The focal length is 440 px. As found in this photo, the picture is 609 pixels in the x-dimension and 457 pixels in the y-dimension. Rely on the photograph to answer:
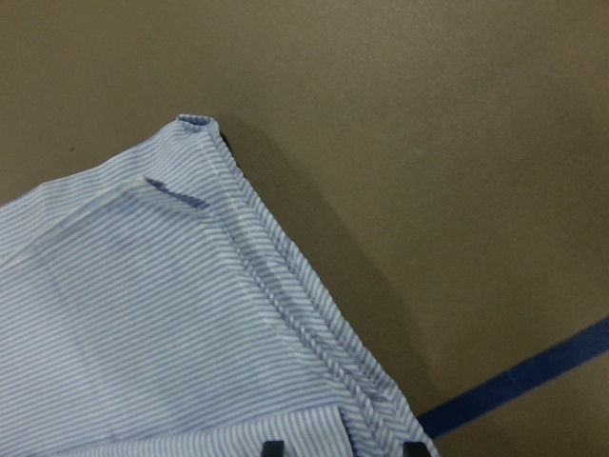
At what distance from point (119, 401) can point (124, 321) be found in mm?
36

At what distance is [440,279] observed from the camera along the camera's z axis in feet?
0.549

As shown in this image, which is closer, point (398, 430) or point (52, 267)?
point (398, 430)

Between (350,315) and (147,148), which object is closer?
(350,315)

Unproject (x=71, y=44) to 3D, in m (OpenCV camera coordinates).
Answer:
(-0.115, -0.090, 0.216)

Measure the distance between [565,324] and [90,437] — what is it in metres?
0.202

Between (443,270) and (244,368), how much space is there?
0.088 m

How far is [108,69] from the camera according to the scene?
0.210m

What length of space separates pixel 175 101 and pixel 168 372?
12.0 cm

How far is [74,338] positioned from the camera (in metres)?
0.197

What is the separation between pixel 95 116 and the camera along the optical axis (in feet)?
0.695

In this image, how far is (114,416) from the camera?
0.630 ft

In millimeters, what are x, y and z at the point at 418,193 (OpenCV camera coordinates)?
(44, -13, 170)

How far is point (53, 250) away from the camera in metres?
0.192

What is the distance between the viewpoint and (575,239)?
15.5 cm

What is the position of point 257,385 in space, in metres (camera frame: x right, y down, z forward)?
(-0.019, 0.063, 0.176)

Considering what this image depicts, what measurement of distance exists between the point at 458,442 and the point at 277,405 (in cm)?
6.9

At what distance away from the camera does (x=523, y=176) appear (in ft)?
0.526

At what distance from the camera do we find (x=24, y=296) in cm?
20.1

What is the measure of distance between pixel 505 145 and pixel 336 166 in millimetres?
64

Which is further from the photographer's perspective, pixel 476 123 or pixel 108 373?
pixel 108 373
